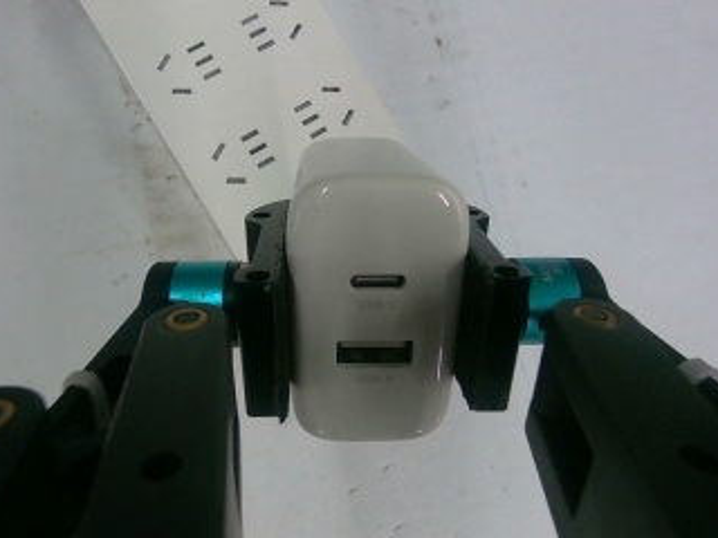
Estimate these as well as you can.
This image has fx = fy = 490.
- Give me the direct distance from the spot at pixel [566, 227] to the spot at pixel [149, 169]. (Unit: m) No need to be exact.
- 0.21 m
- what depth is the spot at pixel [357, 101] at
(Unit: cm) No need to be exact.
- 21 cm
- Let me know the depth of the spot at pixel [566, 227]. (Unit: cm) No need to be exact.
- 26 cm
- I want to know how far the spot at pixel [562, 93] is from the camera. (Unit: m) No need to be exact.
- 0.26 m
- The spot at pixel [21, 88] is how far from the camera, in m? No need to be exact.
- 0.20 m
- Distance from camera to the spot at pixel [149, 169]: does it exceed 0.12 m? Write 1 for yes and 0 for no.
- 1
